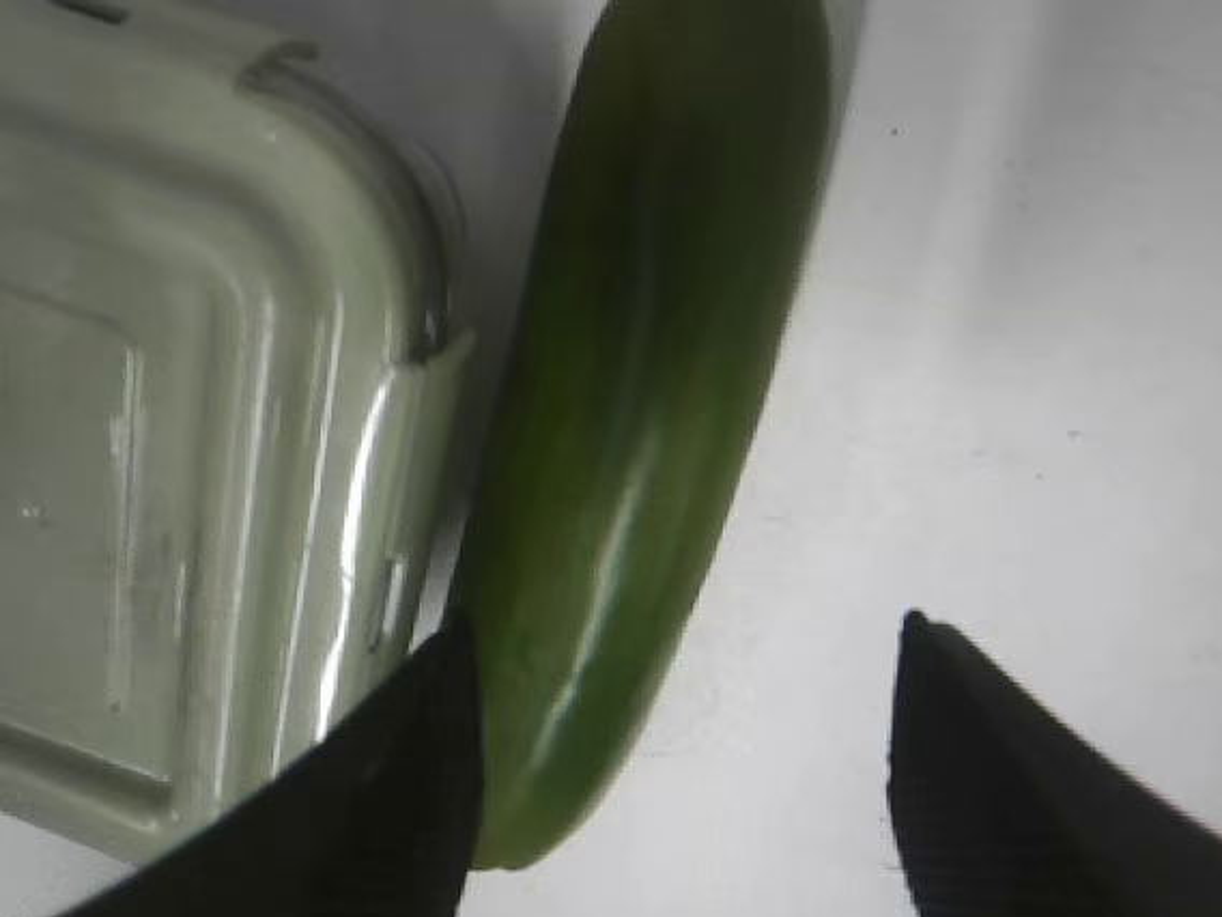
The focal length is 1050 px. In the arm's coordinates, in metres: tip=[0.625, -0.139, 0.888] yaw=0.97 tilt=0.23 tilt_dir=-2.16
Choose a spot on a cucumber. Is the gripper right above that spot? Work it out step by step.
Cucumber: at (646, 429)
Where the gripper would land: (782, 422)
Error right in the image ≈ -0.016 m
Error up in the image ≈ 0.013 m
Image right, in the arm's axes = (cos(yaw), sin(yaw)) = (cos(0.97), sin(0.97)) = (0.565, 0.825)
Image up, in the arm's axes = (-sin(yaw), cos(yaw)) = (-0.825, 0.565)
Move = error right * image right + error up * image up = -0.016 * (0.565, 0.825) + 0.013 * (-0.825, 0.565) = (-0.020, -0.006) m
New position = tip + move = (0.625, -0.139) + (-0.020, -0.006) = (0.605, -0.145) m
Distance to move = sqrt((-0.020)^2 + (-0.006)^2) = 0.021 m
Lined up (within 0.02 m)? 0.021 >= 0.02, so no
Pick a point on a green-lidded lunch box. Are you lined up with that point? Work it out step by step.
Green-lidded lunch box: at (192, 429)
Where the gripper would land: (782, 422)
Error right in the image ≈ -0.078 m
Error up in the image ≈ 0.015 m
Image right, in the arm's axes = (cos(yaw), sin(yaw)) = (cos(0.97), sin(0.97)) = (0.565, 0.825)
Image up, in the arm's axes = (-sin(yaw), cos(yaw)) = (-0.825, 0.565)
Move = error right * image right + error up * image up = -0.078 * (0.565, 0.825) + 0.015 * (-0.825, 0.565) = (-0.056, -0.056) m
New position = tip + move = (0.625, -0.139) + (-0.056, -0.056) = (0.569, -0.195) m
Distance to move = sqrt((-0.056)^2 + (-0.056)^2) = 0.079 m
Lined up (within 0.02 m)? 0.079 >= 0.02, so no
